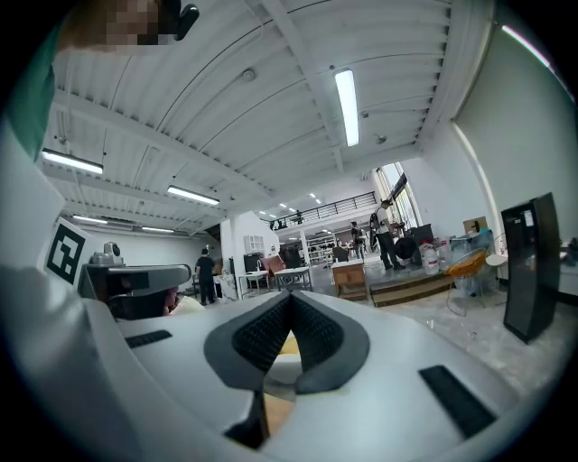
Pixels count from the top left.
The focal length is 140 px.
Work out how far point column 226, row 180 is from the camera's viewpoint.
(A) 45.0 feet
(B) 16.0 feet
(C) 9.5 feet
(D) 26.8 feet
C
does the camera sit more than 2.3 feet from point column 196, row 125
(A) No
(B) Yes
B
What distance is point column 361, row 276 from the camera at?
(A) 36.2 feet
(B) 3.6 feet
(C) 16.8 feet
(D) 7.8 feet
D
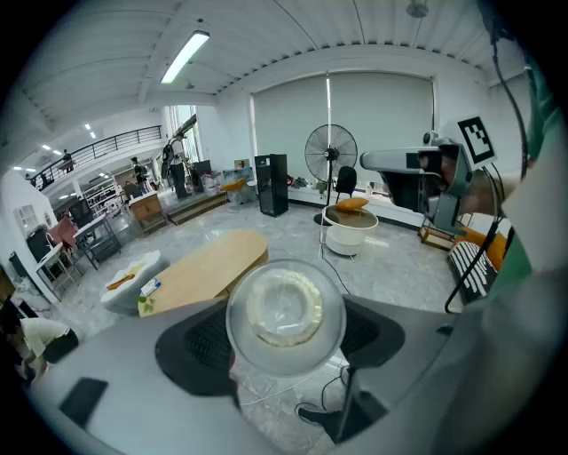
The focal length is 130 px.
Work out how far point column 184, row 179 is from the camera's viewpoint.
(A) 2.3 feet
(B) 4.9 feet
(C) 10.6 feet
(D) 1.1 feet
C
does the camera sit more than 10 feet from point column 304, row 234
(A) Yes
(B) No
B
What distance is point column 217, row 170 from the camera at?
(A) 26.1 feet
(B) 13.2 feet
B
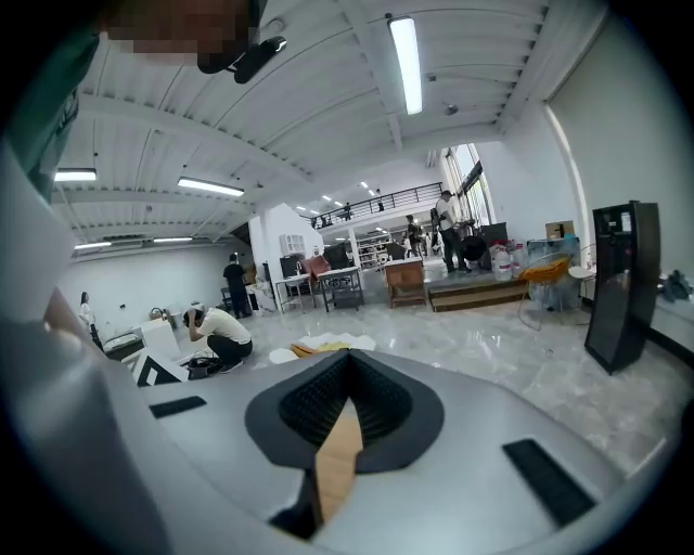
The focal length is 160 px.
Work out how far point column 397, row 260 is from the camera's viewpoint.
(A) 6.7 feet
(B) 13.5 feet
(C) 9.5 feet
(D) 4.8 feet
C
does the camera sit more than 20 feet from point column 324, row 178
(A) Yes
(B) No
B
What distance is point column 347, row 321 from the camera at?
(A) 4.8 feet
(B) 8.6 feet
B
